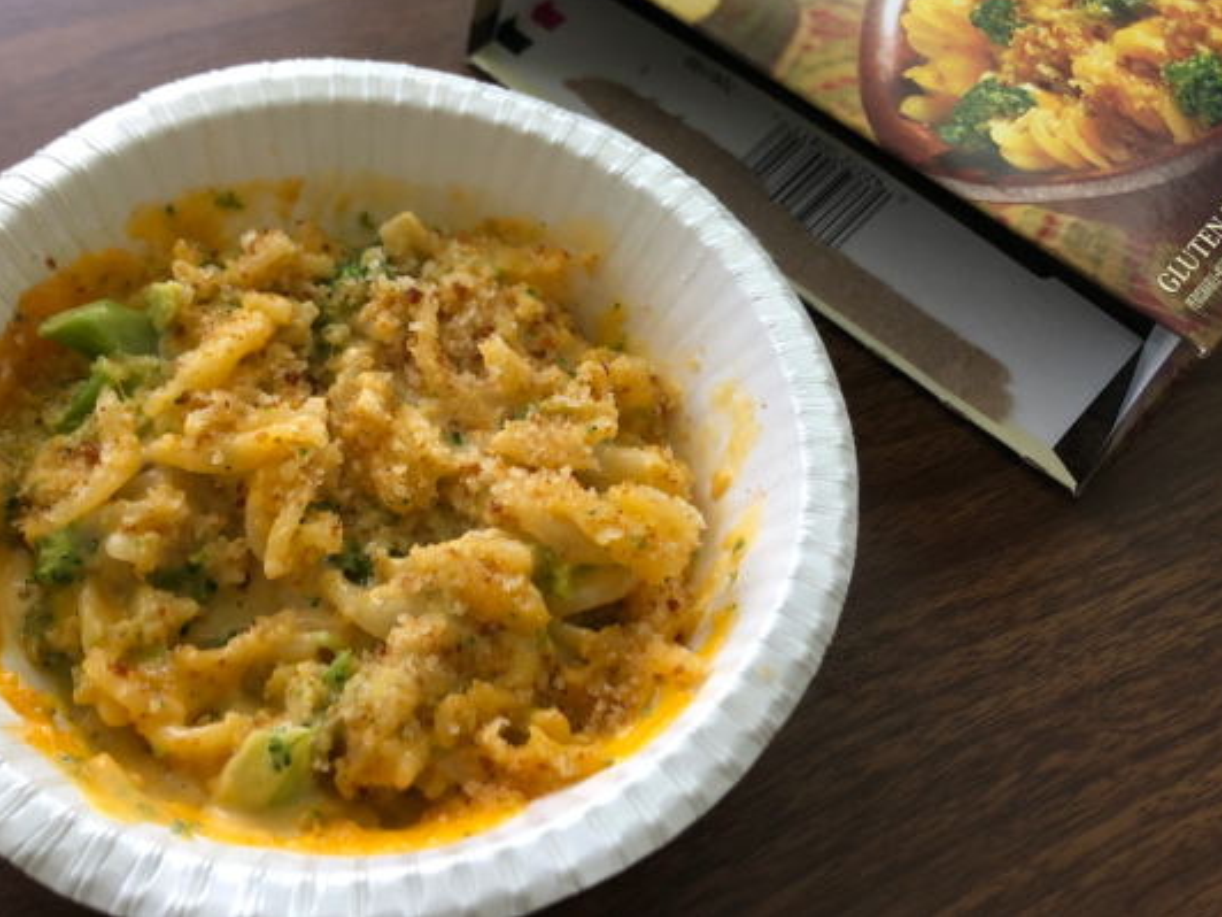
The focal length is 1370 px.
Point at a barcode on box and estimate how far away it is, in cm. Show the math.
Position in the image: (816, 182)
Edge pixels: (756, 143), (869, 219)
Apparent size = sqrt((869 - 756)**2 + (219 - 143)**2) = 136 px
Physical size ~ 2.5 cm
Depth = focal length * physical size / apparent size = 1370 * 2.5 / 136 = 25.2 cm
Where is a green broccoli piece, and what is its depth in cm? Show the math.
Position in the image: (102, 329)
Edge pixels: (37, 327), (157, 334)
Apparent size = sqrt((157 - 37)**2 + (334 - 327)**2) = 120 px
Physical size ~ 1.8 cm
Depth = focal length * physical size / apparent size = 1370 * 1.8 / 120 = 20.6 cm
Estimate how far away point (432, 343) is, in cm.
20.8
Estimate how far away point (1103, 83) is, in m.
0.223
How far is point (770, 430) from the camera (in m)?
0.199
